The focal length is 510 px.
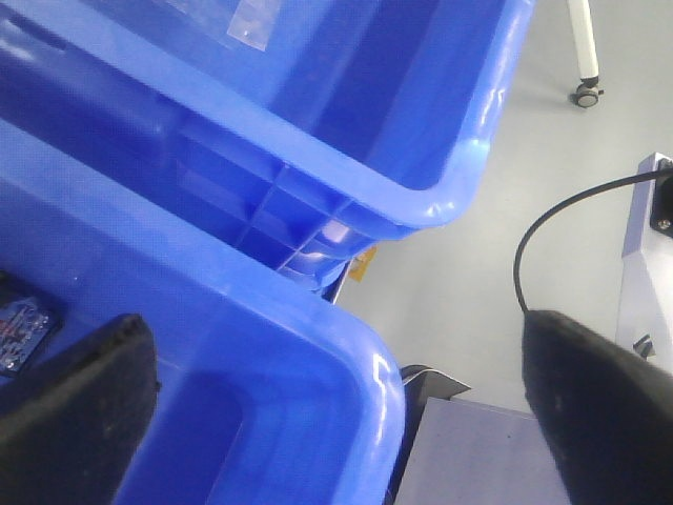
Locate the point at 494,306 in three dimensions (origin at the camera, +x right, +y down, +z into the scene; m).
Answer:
(0.392, 0.193, 1.290)

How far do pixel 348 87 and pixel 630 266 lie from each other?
0.285 metres

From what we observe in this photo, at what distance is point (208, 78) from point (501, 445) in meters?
0.691

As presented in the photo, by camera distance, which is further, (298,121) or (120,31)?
(298,121)

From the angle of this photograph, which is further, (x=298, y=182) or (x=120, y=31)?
(x=298, y=182)

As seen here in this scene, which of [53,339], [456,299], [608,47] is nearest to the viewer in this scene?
[53,339]

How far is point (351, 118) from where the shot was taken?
0.396 metres

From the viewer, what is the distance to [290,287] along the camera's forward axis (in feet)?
0.527

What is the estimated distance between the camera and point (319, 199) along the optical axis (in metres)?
0.200

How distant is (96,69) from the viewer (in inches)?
6.95

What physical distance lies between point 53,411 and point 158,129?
0.439 feet

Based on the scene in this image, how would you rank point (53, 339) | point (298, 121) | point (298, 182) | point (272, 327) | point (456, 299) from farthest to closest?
point (456, 299) → point (298, 121) → point (53, 339) → point (298, 182) → point (272, 327)

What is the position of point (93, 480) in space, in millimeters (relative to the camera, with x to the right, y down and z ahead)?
(-37, 38, 79)

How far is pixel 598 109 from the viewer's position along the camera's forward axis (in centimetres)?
162.1

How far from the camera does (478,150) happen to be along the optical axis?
207 mm

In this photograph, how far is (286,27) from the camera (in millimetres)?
404

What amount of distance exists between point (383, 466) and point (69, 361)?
106mm

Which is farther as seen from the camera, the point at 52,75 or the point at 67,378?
the point at 52,75

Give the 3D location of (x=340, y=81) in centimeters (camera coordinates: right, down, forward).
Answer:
(0.2, -11.6, 40.4)

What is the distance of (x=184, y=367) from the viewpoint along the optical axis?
0.281 m

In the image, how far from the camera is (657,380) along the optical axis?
0.071 meters

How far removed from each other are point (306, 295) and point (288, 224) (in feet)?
0.252
